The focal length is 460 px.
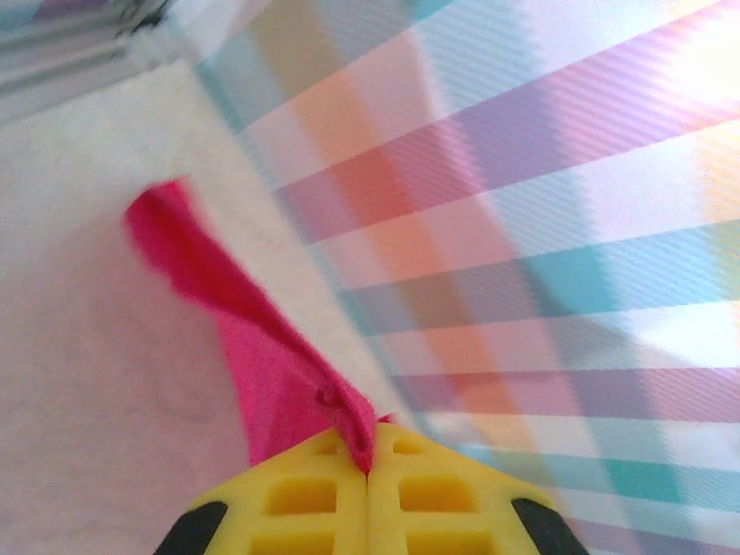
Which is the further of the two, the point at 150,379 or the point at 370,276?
the point at 370,276

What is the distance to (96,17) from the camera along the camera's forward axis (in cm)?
47.9

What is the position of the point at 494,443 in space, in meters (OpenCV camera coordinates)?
(0.212, 0.267, 0.734)

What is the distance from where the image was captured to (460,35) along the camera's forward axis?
0.40 meters

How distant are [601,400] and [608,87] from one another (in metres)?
0.39

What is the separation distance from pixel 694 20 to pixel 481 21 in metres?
0.15

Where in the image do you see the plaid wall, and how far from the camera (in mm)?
(520, 208), 469 mm

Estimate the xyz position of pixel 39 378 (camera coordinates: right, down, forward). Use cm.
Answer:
(-26.3, 8.1, 36.6)

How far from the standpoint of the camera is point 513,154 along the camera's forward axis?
0.44 meters

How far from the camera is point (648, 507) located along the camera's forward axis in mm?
658

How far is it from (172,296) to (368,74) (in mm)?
300

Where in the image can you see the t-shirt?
[271,370]

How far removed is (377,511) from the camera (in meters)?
0.06

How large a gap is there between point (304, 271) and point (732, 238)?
1.490 ft

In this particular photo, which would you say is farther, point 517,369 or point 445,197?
point 517,369

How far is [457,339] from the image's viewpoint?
24.70 inches

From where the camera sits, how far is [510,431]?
2.291 feet

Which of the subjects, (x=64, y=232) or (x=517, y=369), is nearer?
(x=64, y=232)

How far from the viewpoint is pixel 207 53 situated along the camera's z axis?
0.53 metres
